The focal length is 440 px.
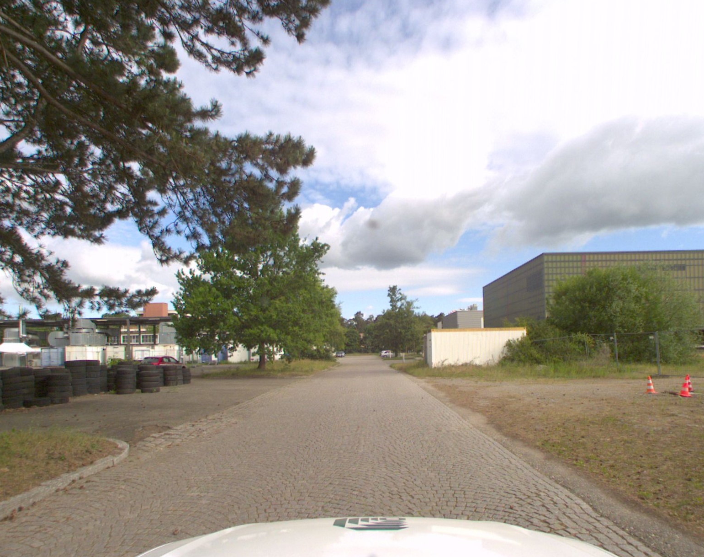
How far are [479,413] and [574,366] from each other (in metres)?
15.2

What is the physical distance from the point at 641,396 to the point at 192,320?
24976 millimetres

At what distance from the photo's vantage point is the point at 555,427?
7.87 m

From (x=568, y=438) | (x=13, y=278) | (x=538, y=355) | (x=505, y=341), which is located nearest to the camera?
(x=568, y=438)

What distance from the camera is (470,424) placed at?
8.63 metres

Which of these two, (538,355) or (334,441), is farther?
(538,355)

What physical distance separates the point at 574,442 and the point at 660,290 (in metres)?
25.2

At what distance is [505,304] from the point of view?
5458 centimetres

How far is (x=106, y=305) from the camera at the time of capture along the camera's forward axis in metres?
11.0

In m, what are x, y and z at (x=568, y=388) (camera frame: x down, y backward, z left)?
(3.83, -15.12, -7.69)

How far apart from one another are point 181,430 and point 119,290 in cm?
478

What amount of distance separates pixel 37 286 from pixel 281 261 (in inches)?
754

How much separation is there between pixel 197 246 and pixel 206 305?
1718 centimetres

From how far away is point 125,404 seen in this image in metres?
13.5

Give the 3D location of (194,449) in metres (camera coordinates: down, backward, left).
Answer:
(2.78, -7.04, 2.61)

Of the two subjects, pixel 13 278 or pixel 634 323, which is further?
pixel 634 323

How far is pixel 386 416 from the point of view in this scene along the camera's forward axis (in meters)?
9.71

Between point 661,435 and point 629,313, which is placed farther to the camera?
point 629,313

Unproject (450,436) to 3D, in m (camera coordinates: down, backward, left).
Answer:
(2.70, -7.32, -1.71)

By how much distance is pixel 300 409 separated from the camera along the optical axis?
1152 centimetres

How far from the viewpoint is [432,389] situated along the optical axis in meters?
16.5

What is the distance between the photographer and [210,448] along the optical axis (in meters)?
6.99

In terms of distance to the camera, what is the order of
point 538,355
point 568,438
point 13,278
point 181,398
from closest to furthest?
1. point 568,438
2. point 13,278
3. point 181,398
4. point 538,355
